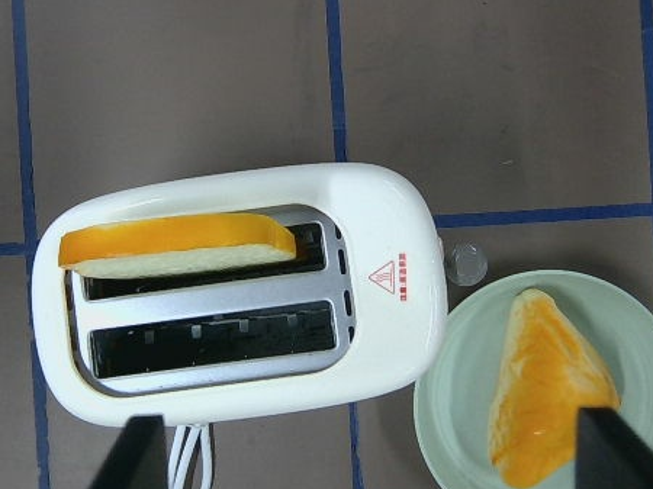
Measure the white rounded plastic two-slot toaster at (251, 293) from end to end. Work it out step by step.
True size: about 22.0 cm
Endpoints: (33, 323), (443, 267)
Apparent size = sqrt((443 - 33)^2 + (323 - 267)^2) = 414 px
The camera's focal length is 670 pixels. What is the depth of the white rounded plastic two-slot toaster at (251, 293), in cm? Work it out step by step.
Distance from the camera = focal length * true size / apparent size = 670 * 22.0 / 414 = 35.6 cm
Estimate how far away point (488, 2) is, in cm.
51.4
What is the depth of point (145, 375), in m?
0.359
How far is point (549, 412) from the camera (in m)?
0.468
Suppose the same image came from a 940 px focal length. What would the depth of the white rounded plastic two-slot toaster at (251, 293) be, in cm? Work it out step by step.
Distance from the camera = focal length * true size / apparent size = 940 * 22.0 / 414 = 50.0 cm
